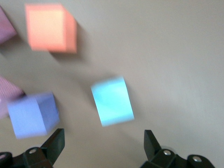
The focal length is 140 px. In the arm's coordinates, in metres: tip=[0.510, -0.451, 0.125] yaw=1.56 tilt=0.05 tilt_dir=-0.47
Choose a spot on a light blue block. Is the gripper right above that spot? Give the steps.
Light blue block: pixel (112, 101)
Going straight down, the gripper lands at: (108, 115)
Gap right in the picture ≈ 0.008 m
Gap up in the picture ≈ 0.024 m
Picture right, in the arm's axes = (cos(yaw), sin(yaw)) = (cos(1.56), sin(1.56)) = (0.011, 1.000)
Picture up, in the arm's axes = (-sin(yaw), cos(yaw)) = (-1.000, 0.011)
Move = gap right * picture right + gap up * picture up = 0.008 * (0.011, 1.000) + 0.024 * (-1.000, 0.011) = (-0.024, 0.008) m
Target = tip + move = (0.510, -0.451) + (-0.024, 0.008) = (0.486, -0.443) m
Distance to move = sqrt((-0.024)^2 + 0.008^2) = 0.025 m
Lined up (within 0.02 m)? 0.025 >= 0.02, so no
